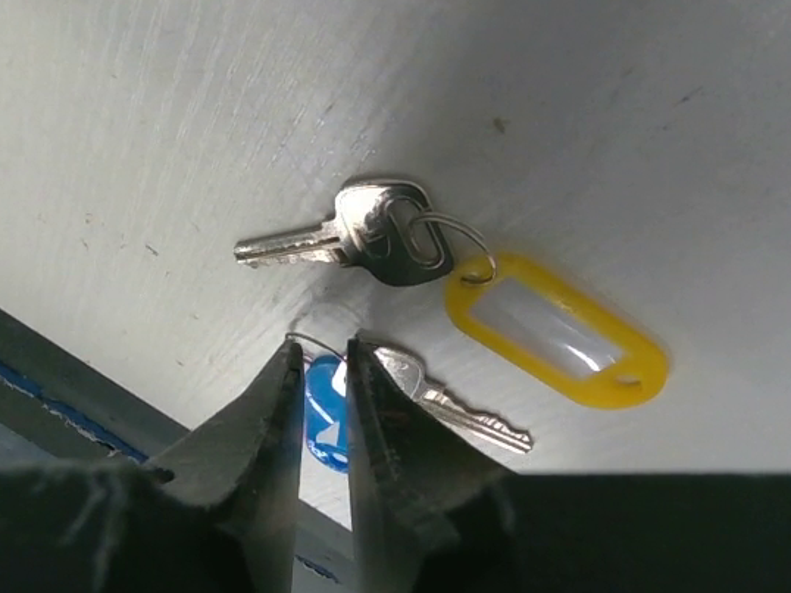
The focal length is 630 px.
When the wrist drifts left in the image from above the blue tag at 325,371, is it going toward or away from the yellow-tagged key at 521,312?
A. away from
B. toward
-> A
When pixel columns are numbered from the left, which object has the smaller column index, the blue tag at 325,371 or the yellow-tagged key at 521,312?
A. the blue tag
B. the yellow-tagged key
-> A
